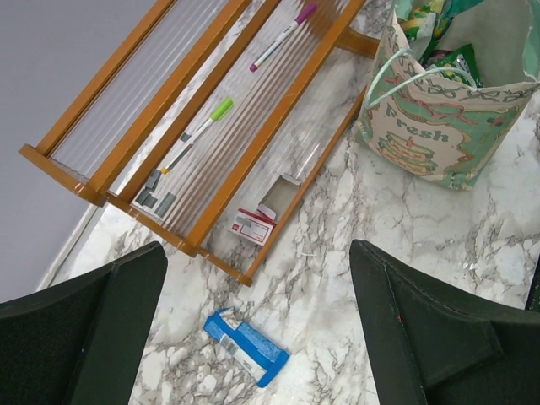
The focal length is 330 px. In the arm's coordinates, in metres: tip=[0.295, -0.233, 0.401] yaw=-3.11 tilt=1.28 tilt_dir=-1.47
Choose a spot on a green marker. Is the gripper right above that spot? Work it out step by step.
Green marker: at (188, 139)
Spot straight below the gripper: (322, 315)
Gap right in the picture ~ -0.158 m
Gap up in the picture ~ 0.221 m
Picture right, in the arm's axes = (cos(yaw), sin(yaw)) = (cos(-3.11), sin(-3.11)) = (-1.000, -0.032)
Picture up, in the arm's axes = (-sin(yaw), cos(yaw)) = (0.032, -1.000)
Move = gap right * picture right + gap up * picture up = -0.158 * (-1.000, -0.032) + 0.221 * (0.032, -1.000) = (0.165, -0.216) m
New position = tip + move = (0.295, -0.233) + (0.165, -0.216) = (0.460, -0.449) m
Distance to move = sqrt(0.165**2 + (-0.216)**2) = 0.272 m
Lined up (within 0.02 m)? 0.272 >= 0.02, so no
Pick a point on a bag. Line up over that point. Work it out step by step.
Bag: at (440, 126)
Spot straight below the gripper: (322, 315)
Gap right in the picture ~ 0.156 m
Gap up in the picture ~ 0.181 m
Picture right, in the arm's axes = (cos(yaw), sin(yaw)) = (cos(-3.11), sin(-3.11)) = (-1.000, -0.032)
Picture up, in the arm's axes = (-sin(yaw), cos(yaw)) = (0.032, -1.000)
Move = gap right * picture right + gap up * picture up = 0.156 * (-1.000, -0.032) + 0.181 * (0.032, -1.000) = (-0.150, -0.186) m
New position = tip + move = (0.295, -0.233) + (-0.150, -0.186) = (0.145, -0.419) m
Distance to move = sqrt((-0.150)**2 + (-0.186)**2) = 0.239 m
Lined up before the move (within 0.02 m)? 0.239 >= 0.02, so no
